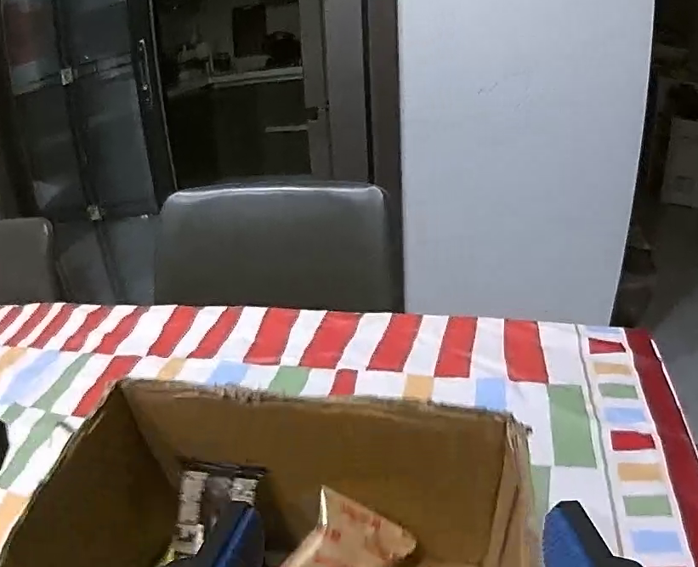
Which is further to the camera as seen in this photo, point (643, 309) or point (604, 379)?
point (643, 309)

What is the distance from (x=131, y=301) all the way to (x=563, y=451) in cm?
186.2

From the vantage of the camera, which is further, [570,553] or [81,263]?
[81,263]

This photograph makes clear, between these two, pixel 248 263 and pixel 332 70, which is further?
pixel 332 70

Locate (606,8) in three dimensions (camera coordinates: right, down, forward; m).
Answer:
(0.562, -0.664, 0.990)

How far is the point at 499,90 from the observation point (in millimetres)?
1158

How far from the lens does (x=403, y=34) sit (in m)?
1.149

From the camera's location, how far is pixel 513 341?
0.548 m

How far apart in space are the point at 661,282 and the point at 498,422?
2.301 m

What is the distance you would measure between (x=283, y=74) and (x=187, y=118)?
0.740 meters

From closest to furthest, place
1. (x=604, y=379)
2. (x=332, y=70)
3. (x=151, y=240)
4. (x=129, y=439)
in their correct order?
(x=129, y=439)
(x=604, y=379)
(x=332, y=70)
(x=151, y=240)

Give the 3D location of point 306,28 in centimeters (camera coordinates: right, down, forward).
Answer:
(-14.0, -76.4, 143.3)

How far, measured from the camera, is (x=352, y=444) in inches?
10.60

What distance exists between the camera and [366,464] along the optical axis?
0.274 m

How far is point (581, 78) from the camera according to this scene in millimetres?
1089

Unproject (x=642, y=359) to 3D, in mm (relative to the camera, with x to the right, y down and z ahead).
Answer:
(317, 74, 502)

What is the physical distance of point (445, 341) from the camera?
560 mm

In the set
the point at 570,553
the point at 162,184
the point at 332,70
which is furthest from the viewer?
the point at 162,184

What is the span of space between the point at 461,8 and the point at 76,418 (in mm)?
1115

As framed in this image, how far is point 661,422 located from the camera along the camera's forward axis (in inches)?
16.35

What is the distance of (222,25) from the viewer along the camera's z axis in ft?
11.053

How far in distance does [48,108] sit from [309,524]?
1841 millimetres

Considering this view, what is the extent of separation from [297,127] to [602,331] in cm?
304.5
